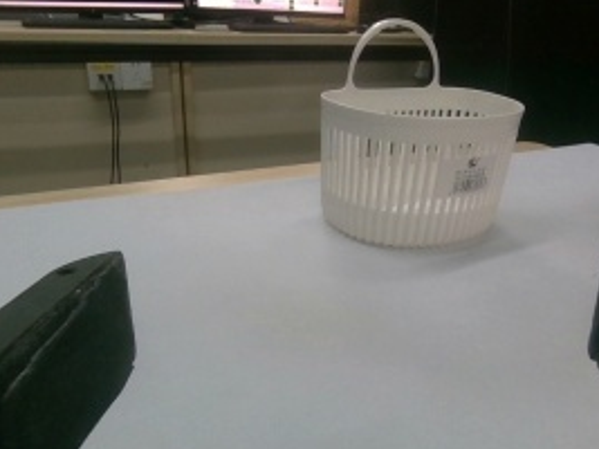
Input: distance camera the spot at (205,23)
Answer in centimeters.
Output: 174.6 centimeters.
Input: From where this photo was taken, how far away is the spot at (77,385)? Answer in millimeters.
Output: 70 millimeters.
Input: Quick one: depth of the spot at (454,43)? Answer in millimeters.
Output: 1504 millimeters.
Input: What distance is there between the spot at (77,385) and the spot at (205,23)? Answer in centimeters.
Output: 185.4 centimeters.
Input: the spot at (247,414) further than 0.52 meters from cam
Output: No.
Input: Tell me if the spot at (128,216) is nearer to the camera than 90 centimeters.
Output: Yes.
